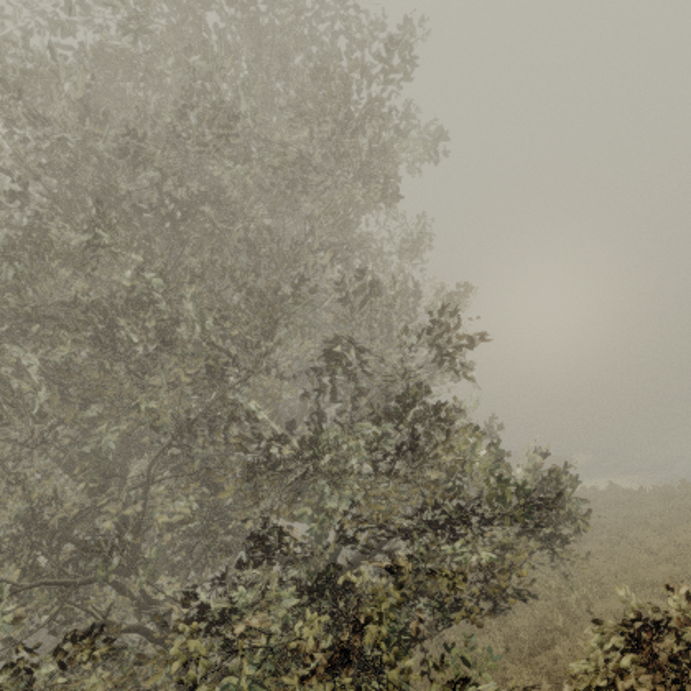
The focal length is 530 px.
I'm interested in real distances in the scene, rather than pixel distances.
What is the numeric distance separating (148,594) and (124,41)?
8.57 meters

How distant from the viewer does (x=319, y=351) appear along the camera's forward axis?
8640 mm

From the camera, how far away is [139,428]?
9.78m

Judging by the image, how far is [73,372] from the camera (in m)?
7.01

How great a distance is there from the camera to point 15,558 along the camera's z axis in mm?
7015

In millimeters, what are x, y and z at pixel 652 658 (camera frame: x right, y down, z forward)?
(3225, 3290, 4993)

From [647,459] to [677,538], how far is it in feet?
69.0

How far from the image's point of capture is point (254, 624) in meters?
4.08

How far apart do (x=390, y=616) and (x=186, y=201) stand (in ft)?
21.7

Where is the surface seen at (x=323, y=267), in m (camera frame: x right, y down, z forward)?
(-0.41, -1.43, 10.48)

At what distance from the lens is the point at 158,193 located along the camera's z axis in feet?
26.9

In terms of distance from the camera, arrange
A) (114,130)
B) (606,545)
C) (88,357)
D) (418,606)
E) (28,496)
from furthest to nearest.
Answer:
(606,545)
(418,606)
(114,130)
(28,496)
(88,357)

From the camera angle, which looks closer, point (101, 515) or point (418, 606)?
point (101, 515)

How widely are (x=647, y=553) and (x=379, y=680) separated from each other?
51.6 ft

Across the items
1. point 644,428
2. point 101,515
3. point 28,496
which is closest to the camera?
point 28,496

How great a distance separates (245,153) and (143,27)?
2061 mm

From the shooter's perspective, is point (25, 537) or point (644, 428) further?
point (644, 428)

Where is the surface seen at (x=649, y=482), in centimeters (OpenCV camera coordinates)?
(1597, 727, 2627)

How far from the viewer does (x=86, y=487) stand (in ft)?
26.3

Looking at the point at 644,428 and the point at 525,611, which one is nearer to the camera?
the point at 525,611

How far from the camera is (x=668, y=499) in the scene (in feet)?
66.2
